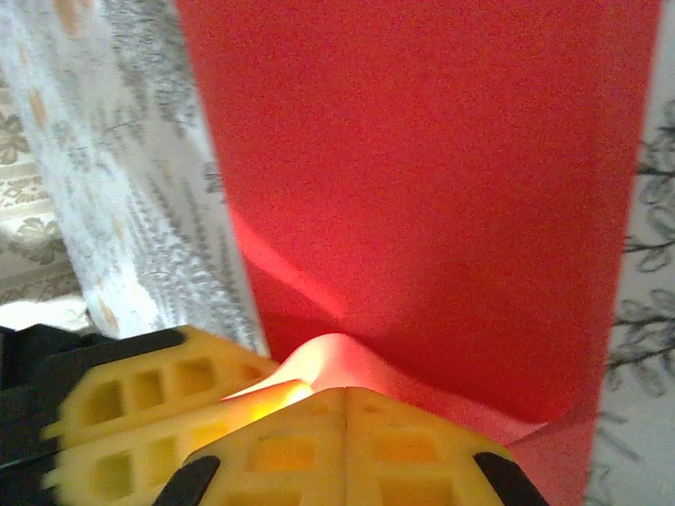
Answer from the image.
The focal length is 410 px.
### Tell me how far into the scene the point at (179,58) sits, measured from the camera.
In camera coordinates, the point at (179,58) has a depth of 0.124 m.

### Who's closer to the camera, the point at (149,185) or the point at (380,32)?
The point at (149,185) and the point at (380,32) differ in depth, and the closer of them is the point at (380,32).

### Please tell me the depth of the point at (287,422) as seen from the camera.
The point at (287,422) sits 0.074 m from the camera.

